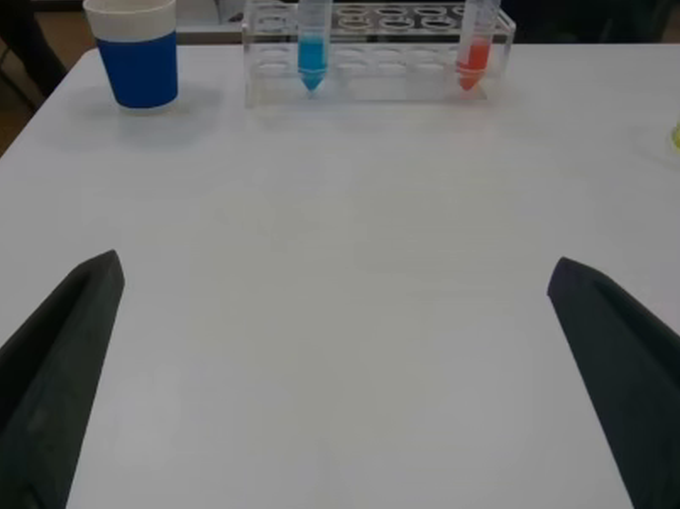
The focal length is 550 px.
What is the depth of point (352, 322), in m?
0.315
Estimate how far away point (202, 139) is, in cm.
46.8
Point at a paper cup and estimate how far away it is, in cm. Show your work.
Pixel: (131, 16)
Endpoints: (100, 51), (174, 49)
Size in the image = sqrt((174 - 100)^2 + (51 - 49)^2) = 74 px
Physical size ≈ 6.2 cm
Distance from the camera = focal length * physical size / size in the image = 550 * 6.2 / 74 = 46.1 cm
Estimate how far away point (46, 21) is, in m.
2.947
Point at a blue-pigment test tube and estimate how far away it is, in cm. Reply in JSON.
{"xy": [318, 41], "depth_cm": 47.5}
